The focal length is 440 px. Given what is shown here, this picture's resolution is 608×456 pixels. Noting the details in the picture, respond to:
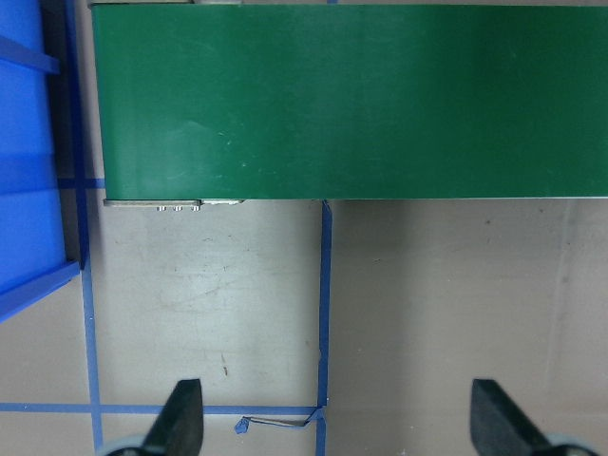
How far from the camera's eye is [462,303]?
17.82 inches

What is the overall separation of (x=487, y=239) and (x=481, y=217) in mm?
25

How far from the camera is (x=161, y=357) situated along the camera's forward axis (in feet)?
1.500

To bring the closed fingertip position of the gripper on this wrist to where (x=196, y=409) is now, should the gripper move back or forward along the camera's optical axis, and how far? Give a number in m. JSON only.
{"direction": "back", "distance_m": 0.023}

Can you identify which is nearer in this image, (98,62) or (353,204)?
(98,62)

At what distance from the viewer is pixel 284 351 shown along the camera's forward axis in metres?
0.458

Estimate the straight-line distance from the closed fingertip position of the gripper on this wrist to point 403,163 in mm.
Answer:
238

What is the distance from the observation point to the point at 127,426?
469 mm

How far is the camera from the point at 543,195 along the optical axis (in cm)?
36.5

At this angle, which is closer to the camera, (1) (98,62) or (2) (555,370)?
(1) (98,62)

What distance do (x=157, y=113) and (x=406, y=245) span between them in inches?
10.24

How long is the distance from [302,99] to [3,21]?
238mm

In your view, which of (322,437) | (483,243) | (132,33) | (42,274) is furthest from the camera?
(322,437)

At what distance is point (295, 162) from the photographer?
35.9 centimetres

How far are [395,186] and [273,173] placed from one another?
0.101m

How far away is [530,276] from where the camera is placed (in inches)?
17.67

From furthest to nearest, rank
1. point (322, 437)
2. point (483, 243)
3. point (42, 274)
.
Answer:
point (322, 437), point (483, 243), point (42, 274)

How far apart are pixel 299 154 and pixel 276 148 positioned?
1.9 centimetres

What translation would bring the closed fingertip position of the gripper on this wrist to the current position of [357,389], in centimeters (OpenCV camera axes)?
(4.2, 11.2, 30.7)

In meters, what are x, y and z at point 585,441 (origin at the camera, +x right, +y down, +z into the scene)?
(0.307, 0.233, 0.481)

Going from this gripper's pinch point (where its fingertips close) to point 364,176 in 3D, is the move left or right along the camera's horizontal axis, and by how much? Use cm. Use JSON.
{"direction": "right", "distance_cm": 3.5}

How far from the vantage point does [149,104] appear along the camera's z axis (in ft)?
1.147

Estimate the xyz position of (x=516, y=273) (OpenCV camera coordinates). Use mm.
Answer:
(213, 44, 448)

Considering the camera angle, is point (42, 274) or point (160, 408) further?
point (160, 408)

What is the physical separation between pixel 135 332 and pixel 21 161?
19.5cm

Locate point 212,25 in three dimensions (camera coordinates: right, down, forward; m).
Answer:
(-0.073, -0.158, 0.340)

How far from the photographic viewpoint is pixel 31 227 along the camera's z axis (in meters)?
0.377
